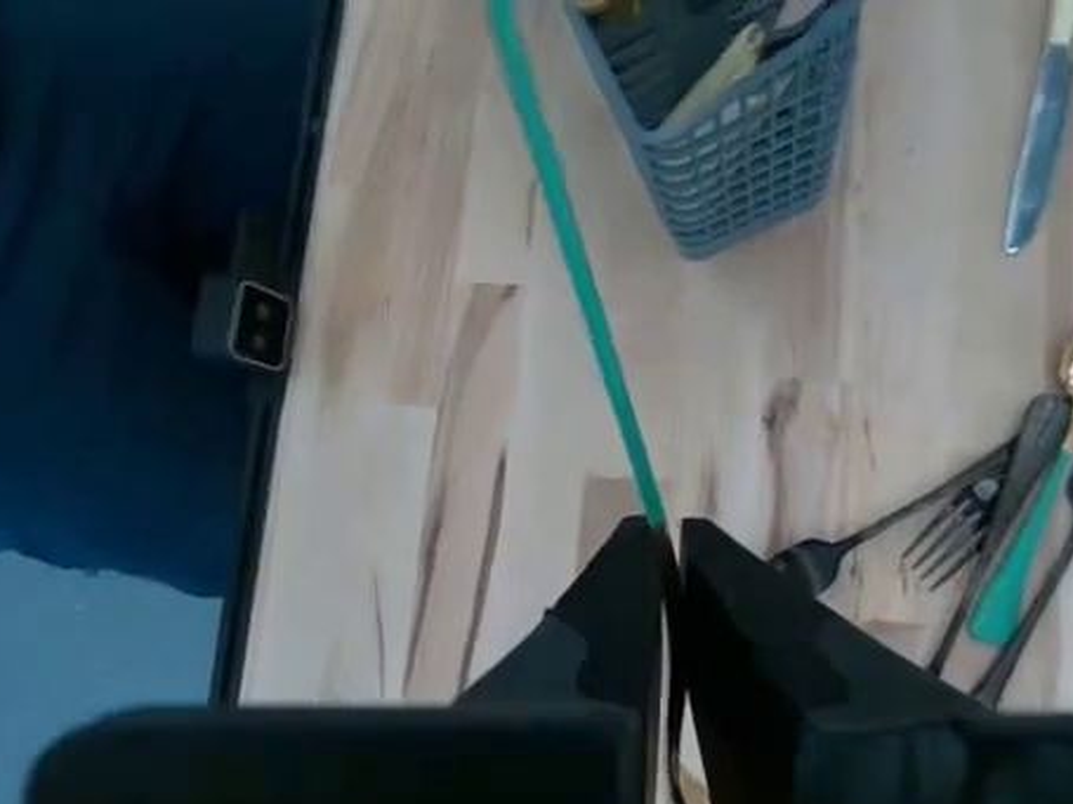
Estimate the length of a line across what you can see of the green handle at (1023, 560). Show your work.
Real span: about 9.1 cm
Edges: (982, 642), (1072, 463)
Span in pixels = sqrt((1072 - 982)^2 + (642 - 463)^2) = 200 px
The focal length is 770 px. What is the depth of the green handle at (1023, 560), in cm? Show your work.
Depth = focal length * real span / span in pixels = 770 * 9.1 / 200 = 35.0 cm
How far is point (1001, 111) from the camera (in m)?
0.384
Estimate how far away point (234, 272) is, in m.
0.419
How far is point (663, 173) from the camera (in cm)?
30.8
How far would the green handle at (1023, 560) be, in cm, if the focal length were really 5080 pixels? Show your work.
Depth = focal length * real span / span in pixels = 5080 * 9.1 / 200 = 231.1 cm
